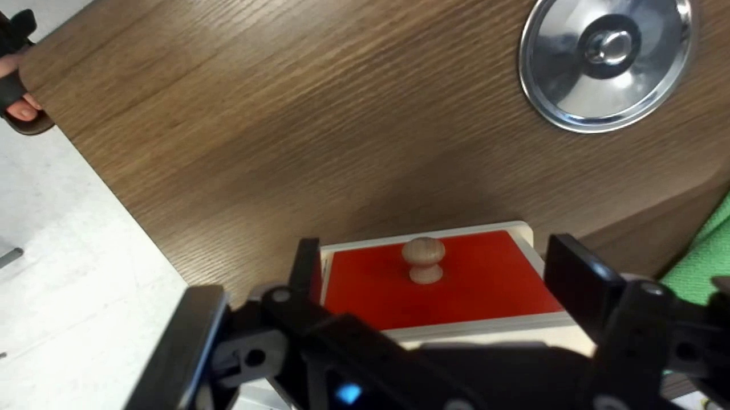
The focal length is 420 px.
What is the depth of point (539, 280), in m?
0.215
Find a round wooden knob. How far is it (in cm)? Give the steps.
Pixel: (424, 251)
Edge pixels: (418, 238), (434, 282)
Apparent size = sqrt((434 - 418)^2 + (282 - 238)^2) = 47 px
Real size: about 2.5 cm
Distance = focal length * real size / apparent size = 420 * 2.5 / 47 = 22.3 cm
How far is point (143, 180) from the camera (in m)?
0.279
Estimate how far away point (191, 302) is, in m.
0.107
